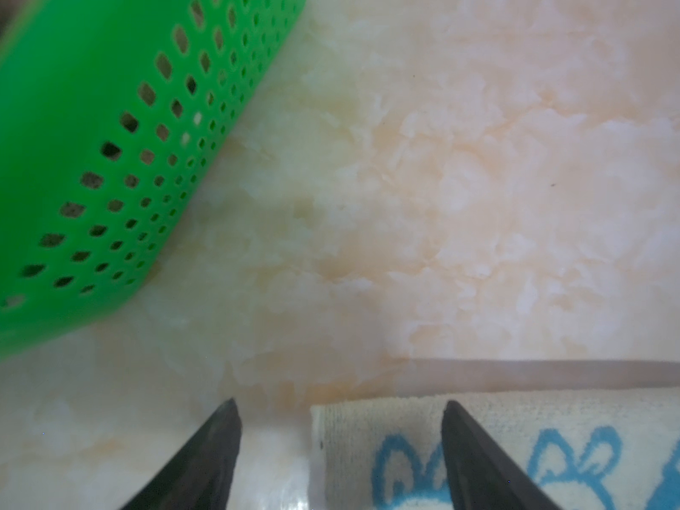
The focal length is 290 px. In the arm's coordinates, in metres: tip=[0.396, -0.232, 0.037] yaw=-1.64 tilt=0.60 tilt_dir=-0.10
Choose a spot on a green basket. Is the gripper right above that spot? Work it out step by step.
Green basket: pixel (97, 110)
Spot straight below the gripper: (335, 402)
Error right in the image ≈ -0.047 m
Error up in the image ≈ 0.070 m
Image right, in the arm's axes = (cos(yaw), sin(yaw)) = (cos(-1.64), sin(-1.64)) = (-0.069, -0.998)
Image up, in the arm's axes = (-sin(yaw), cos(yaw)) = (0.998, -0.069)
Move = error right · image right + error up · image up = -0.047 · (-0.069, -0.998) + 0.070 · (0.998, -0.069) = (0.073, 0.042) m
New position = tip + move = (0.396, -0.232) + (0.073, 0.042) = (0.469, -0.190) m
Length of the move = √(0.073² + 0.042²) = 0.084 m
Lined up (within 0.02 m)? 0.084 ≥ 0.02, so no
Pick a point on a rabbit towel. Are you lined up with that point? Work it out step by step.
Rabbit towel: pixel (630, 449)
Spot straight below the gripper: (335, 402)
Error right in the image ≈ 0.111 m
Error up in the image ≈ -0.016 m
Image right, in the arm's axes = (cos(yaw), sin(yaw)) = (cos(-1.64), sin(-1.64)) = (-0.069, -0.998)
Image up, in the arm's axes = (-sin(yaw), cos(yaw)) = (0.998, -0.069)
Move = error right · image right + error up · image up = 0.111 · (-0.069, -0.998) + (-0.016) · (0.998, -0.069) = (-0.024, -0.110) m
New position = tip + move = (0.396, -0.232) + (-0.024, -0.110) = (0.372, -0.342) m
Length of the move = √((-0.024)² + (-0.110)²) = 0.113 m
Lined up (within 0.02 m)? 0.113 ≥ 0.02, so no
